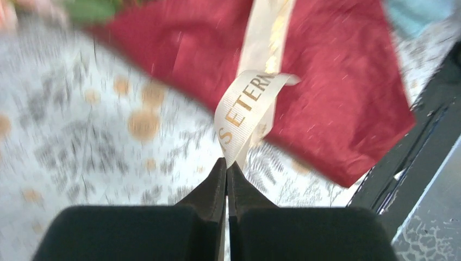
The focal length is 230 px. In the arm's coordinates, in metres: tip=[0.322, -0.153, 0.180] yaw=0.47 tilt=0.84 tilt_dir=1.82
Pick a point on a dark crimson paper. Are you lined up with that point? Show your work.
Dark crimson paper: at (344, 119)
Spot straight below the gripper: (200, 139)
Gap right in the image ≈ 0.184 m
Gap up in the image ≈ 0.027 m
Image right, in the arm's axes = (cos(yaw), sin(yaw)) = (cos(0.47), sin(0.47)) = (0.892, 0.453)
Image up, in the arm's axes = (-sin(yaw), cos(yaw)) = (-0.453, 0.892)
Move = gap right × image right + gap up × image up = 0.184 × (0.892, 0.453) + 0.027 × (-0.453, 0.892) = (0.152, 0.107) m
Goal = tip + move = (0.322, -0.153) + (0.152, 0.107) = (0.474, -0.046) m
Length of the move = √(0.152² + 0.107²) = 0.186 m
Lined up (within 0.02 m)? 0.186 ≥ 0.02, so no
